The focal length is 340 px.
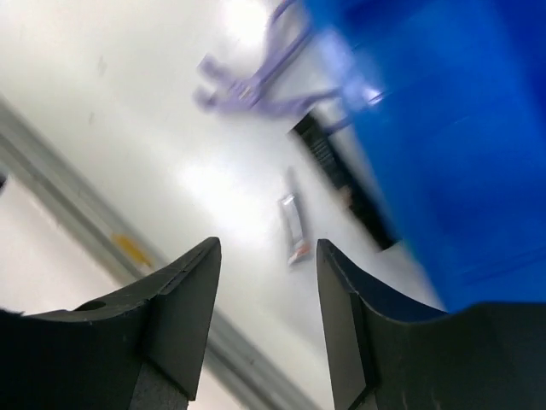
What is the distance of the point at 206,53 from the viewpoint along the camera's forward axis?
0.229 metres

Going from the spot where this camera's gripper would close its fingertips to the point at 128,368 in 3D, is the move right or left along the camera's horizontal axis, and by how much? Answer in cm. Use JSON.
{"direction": "left", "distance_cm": 2.3}

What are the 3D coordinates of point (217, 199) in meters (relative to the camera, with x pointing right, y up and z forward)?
(-0.046, 0.002, 0.246)

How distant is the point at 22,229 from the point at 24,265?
35mm

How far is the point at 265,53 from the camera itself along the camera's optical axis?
0.719 ft

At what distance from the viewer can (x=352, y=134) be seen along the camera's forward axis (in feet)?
0.692

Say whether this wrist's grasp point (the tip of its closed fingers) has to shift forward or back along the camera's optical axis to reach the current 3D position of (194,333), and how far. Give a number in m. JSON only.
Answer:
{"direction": "back", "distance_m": 0.042}

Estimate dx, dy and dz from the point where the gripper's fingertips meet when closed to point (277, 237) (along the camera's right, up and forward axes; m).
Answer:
(0.004, -0.006, 0.091)

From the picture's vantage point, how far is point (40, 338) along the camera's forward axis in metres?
0.044

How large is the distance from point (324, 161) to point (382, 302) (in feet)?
0.473

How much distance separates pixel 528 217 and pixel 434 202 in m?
0.051

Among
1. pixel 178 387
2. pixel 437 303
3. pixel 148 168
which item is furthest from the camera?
pixel 148 168

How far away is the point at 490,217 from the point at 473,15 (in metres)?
0.114

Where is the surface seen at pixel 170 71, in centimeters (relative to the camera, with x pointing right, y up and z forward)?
(-7.9, 9.4, 23.8)

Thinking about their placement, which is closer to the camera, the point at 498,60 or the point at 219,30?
the point at 498,60

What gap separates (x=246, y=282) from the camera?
9.95 inches

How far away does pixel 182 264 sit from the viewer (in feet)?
0.354

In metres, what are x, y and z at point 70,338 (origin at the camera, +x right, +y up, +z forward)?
(-0.029, -0.019, 0.046)

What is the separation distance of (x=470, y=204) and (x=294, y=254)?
0.117 meters

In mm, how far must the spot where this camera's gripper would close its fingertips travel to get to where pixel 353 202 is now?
81

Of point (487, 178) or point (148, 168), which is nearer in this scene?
point (487, 178)

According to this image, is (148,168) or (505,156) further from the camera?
(148,168)

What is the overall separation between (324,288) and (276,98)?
0.143 metres

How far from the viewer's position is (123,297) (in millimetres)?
81

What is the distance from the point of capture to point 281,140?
0.744 ft

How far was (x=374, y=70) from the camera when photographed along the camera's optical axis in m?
0.202

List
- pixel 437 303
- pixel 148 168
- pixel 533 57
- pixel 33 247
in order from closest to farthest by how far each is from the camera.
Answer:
pixel 533 57, pixel 437 303, pixel 148 168, pixel 33 247
